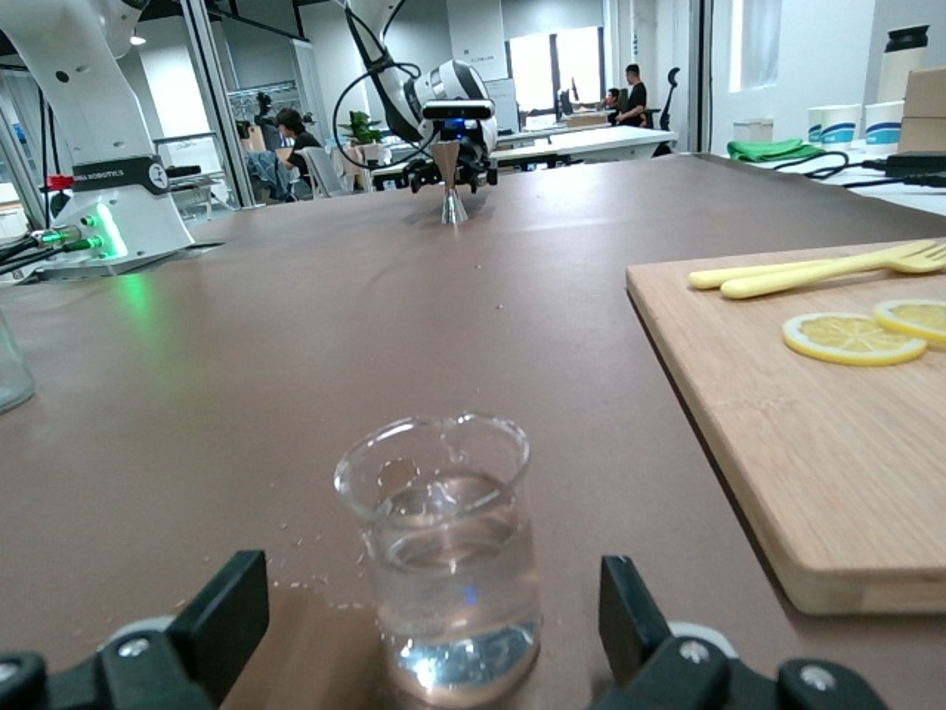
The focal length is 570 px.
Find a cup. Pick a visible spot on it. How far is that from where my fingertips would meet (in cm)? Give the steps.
Where the fingertips would meet: at (439, 565), depth ≈ 16.4 cm
Cup: at (432, 487), depth ≈ 22.9 cm
Forward = object depth - fingertip depth = 22.9 - 16.4 = 6.5 cm
Right of the fingertips ≈ -0.7 cm
Down from the fingertips ≈ -0.8 cm
Total distance = √(forward² + right² + down²) = √(6.5² + (-0.7)² + (-0.8)²) = 6.6 cm
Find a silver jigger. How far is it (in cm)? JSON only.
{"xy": [445, 151], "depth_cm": 79.7}
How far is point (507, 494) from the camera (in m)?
0.213
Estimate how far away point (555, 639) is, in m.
0.159
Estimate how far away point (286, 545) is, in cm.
21.2
